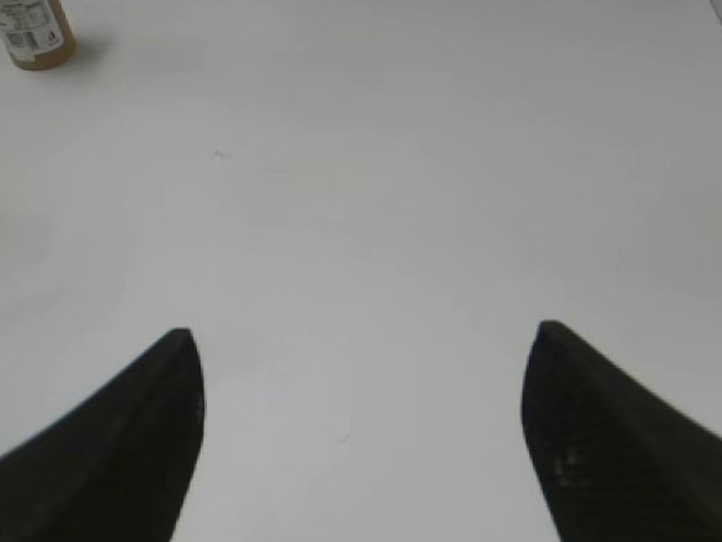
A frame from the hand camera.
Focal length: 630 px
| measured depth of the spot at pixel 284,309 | 36.3 cm |
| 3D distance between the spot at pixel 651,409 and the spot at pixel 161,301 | 31.9 cm |
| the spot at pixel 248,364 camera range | 34.3 cm |
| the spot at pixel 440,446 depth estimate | 31.5 cm |
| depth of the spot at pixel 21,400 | 33.2 cm |
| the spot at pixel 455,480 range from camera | 30.6 cm |
